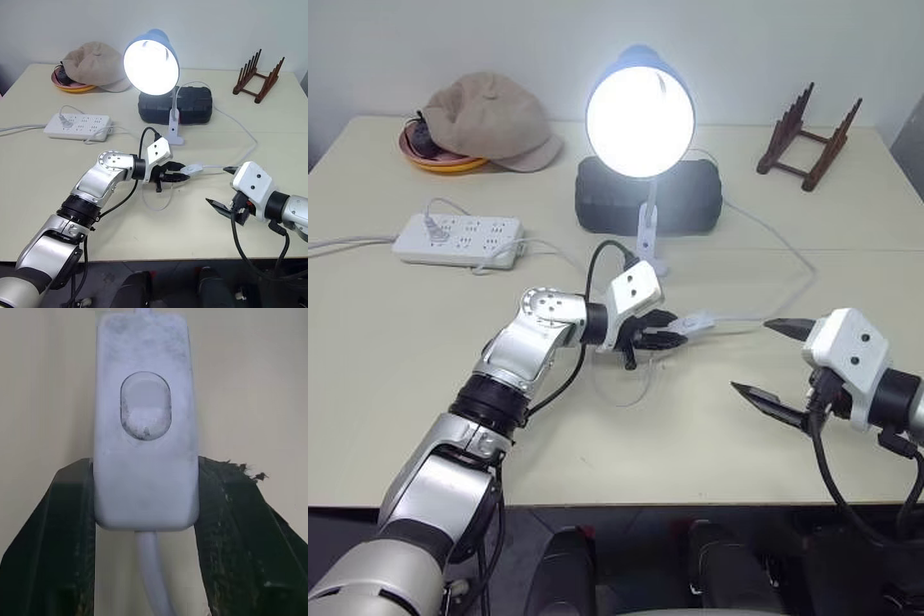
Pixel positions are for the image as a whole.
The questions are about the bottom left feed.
What depth does the camera see the surface at (135, 395) at? No need to be exact.
approx. 84 millimeters
Give me the depth of the switch at (146, 432). No need to be exact.
approx. 82 millimeters
Give me the range from the camera to the surface at (58, 489). No need to be exact.
approx. 75 millimeters
I'd like the distance from the camera to the surface at (132, 346). No need to be exact.
approx. 88 millimeters
Say the depth of the surface at (145, 479). No need to be exact.
approx. 81 millimeters
distance from camera to the surface at (63, 395)? No need to be exact.
approx. 169 millimeters
